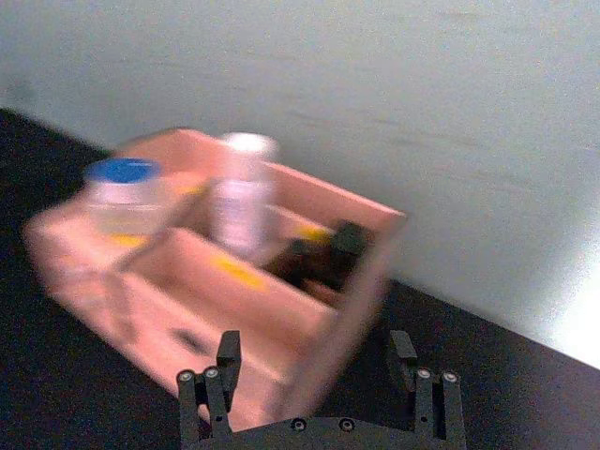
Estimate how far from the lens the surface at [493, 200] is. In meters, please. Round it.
0.37 meters
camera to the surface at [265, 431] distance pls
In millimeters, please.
101 millimeters
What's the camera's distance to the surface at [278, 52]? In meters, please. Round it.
0.40 meters
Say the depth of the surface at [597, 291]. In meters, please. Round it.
0.36 meters
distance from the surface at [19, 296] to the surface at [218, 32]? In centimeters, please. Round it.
36 centimeters
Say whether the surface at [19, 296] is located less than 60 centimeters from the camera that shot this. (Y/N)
Y
